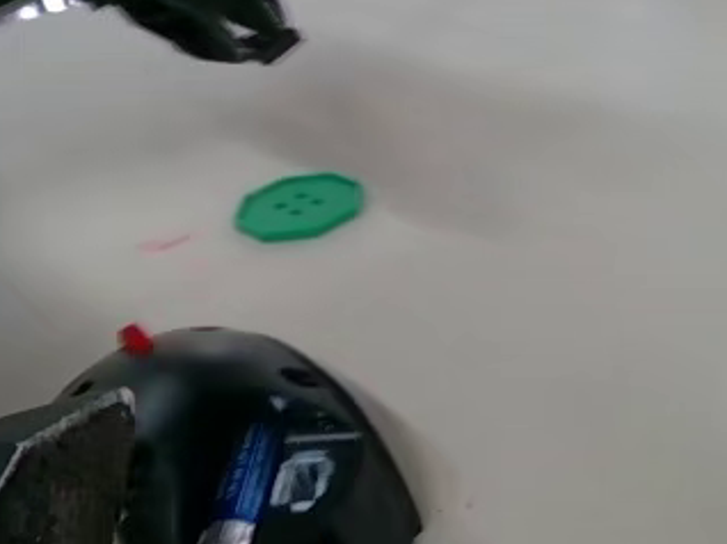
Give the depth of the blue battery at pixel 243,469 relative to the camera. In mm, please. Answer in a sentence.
The camera's distance to the blue battery at pixel 243,469 comes out to 177 millimeters.
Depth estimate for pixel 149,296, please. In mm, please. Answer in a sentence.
The camera depth at pixel 149,296 is 294 millimeters.
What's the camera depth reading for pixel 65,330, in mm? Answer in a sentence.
From where the picture was taken, pixel 65,330 is about 284 millimeters away.
